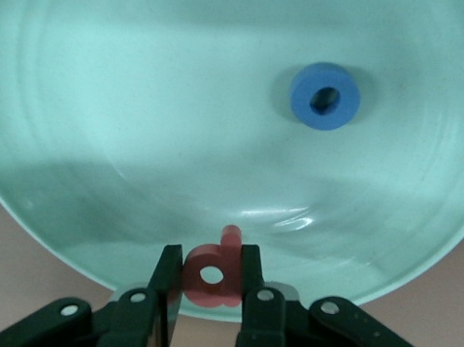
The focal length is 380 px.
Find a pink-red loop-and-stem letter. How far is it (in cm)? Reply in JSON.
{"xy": [227, 243], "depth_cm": 14.4}
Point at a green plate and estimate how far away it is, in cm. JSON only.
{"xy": [116, 81], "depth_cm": 14.5}
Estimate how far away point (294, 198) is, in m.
0.16
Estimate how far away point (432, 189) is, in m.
0.14
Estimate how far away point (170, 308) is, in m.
0.13
